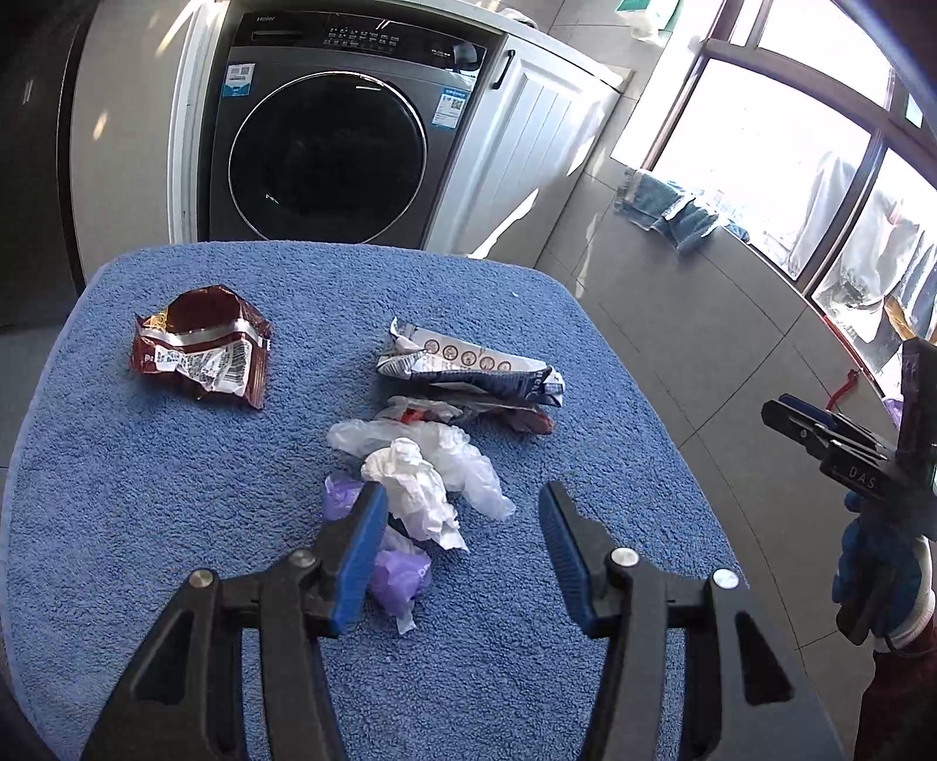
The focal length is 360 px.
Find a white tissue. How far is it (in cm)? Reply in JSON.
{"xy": [414, 487], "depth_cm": 15.8}
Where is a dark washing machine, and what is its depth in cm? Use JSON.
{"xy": [339, 120], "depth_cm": 58.5}
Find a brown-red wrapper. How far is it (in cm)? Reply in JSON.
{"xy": [209, 336], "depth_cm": 20.5}
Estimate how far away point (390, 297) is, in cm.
31.7
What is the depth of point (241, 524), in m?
0.154
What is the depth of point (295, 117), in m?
0.540
